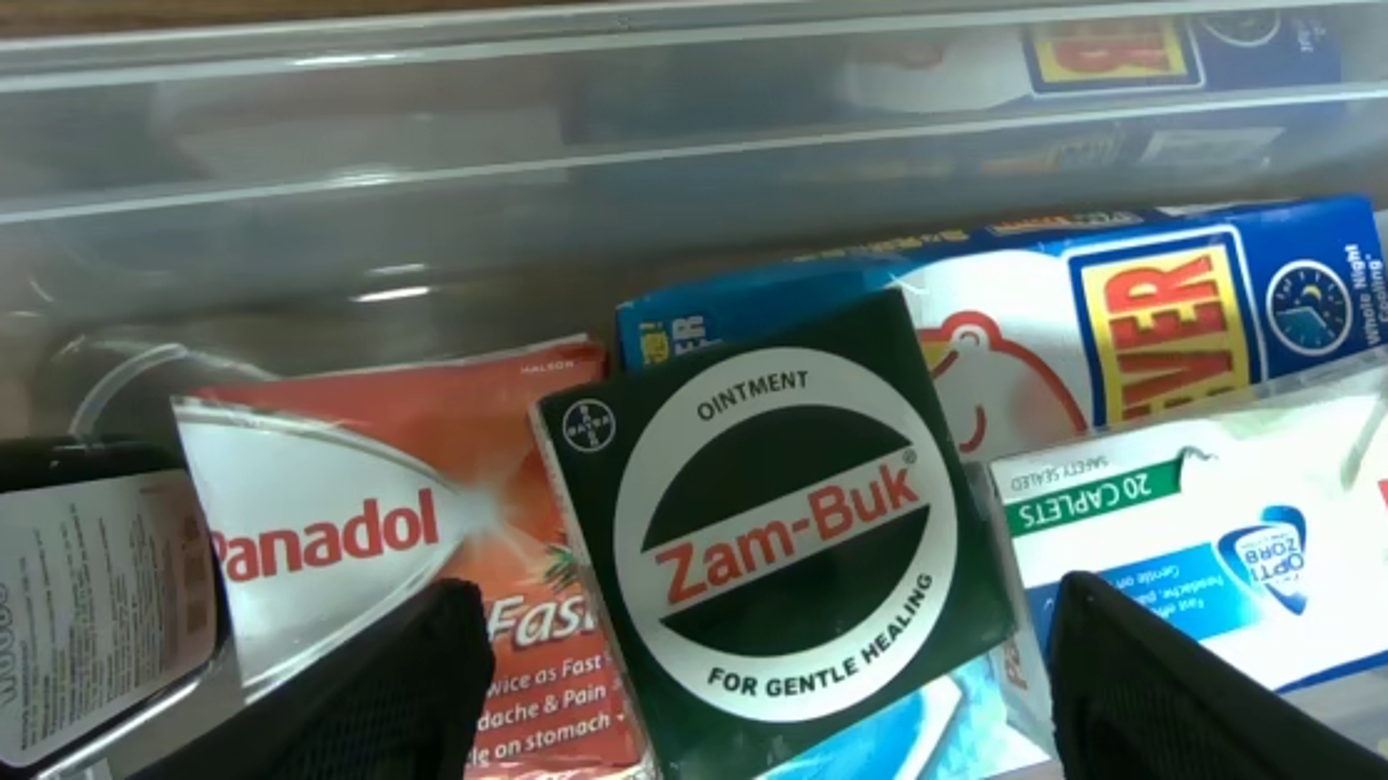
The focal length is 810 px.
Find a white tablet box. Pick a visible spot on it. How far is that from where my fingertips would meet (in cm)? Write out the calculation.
Where the fingertips would meet: at (739, 619), depth ≈ 9.5 cm
White tablet box: at (1341, 509), depth ≈ 13.6 cm
Forward = object depth - fingertip depth = 13.6 - 9.5 = 4.1 cm
Right of the fingertips ≈ 10.2 cm
Down from the fingertips ≈ -0.4 cm
Total distance = sqrt(forward^2 + right^2 + down^2) = sqrt(4.1^2 + 10.2^2 + (-0.4)^2) = 11.0 cm
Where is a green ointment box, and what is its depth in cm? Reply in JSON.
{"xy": [781, 534], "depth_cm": 12.3}
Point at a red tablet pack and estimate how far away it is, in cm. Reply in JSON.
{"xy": [372, 542], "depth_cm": 12.9}
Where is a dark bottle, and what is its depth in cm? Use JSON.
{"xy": [71, 609], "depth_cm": 11.1}
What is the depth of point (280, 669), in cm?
12.3
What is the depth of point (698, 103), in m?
0.11
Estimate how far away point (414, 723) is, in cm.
7.9
